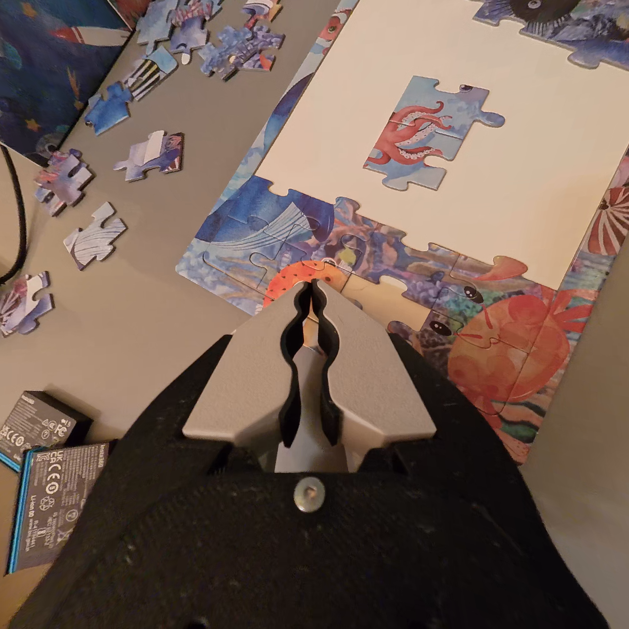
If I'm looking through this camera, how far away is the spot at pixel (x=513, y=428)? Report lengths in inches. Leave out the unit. 4.7
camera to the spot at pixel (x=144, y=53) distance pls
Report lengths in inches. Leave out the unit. 9.3
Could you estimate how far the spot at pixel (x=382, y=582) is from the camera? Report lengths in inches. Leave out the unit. 1.6
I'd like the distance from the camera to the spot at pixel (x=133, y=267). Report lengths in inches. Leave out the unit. 7.3
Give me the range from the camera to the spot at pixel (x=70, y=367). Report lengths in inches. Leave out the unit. 7.0
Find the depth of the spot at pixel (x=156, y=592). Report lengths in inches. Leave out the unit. 1.5
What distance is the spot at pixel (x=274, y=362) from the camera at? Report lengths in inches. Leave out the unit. 3.3
